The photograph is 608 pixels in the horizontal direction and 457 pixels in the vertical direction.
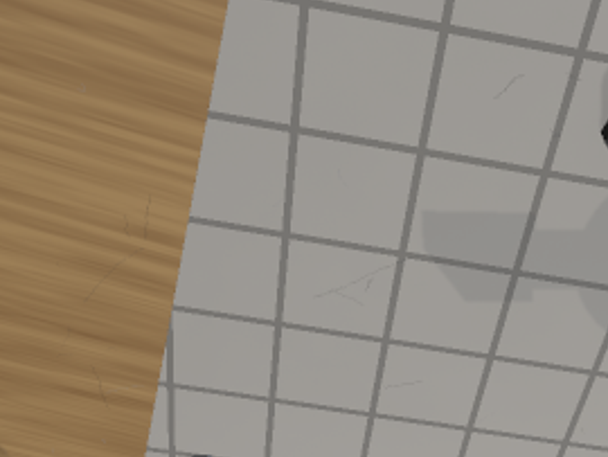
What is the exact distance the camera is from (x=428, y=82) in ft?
0.669

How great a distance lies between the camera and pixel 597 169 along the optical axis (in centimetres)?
20.8

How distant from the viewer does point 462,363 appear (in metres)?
0.261

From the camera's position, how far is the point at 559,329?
0.244 metres

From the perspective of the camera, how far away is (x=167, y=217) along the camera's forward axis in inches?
9.79

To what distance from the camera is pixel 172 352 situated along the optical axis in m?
0.284

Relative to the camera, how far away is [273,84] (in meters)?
0.215
